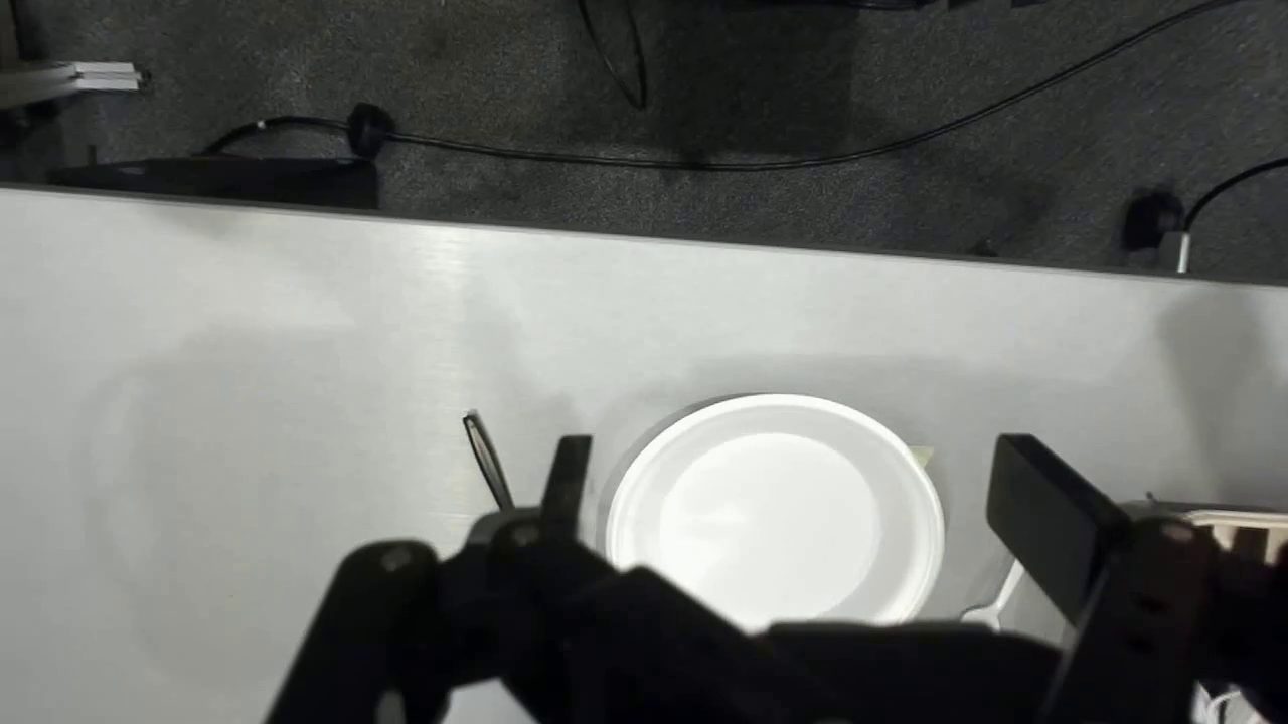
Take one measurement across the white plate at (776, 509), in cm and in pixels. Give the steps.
True span ≈ 21.9 cm
Edge pixels: (608, 519), (939, 504)
Span in pixels = √((939 - 608)² + (519 - 504)²) = 331 px
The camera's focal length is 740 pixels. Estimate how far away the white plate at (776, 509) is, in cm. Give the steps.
Depth = focal length · true span / span in pixels = 740 · 21.9 / 331 = 49.0 cm
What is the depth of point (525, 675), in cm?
11.5
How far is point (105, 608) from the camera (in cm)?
55.9
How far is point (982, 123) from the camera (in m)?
1.17
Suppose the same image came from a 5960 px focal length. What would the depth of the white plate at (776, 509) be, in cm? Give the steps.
Depth = focal length · true span / span in pixels = 5960 · 21.9 / 331 = 394.3 cm
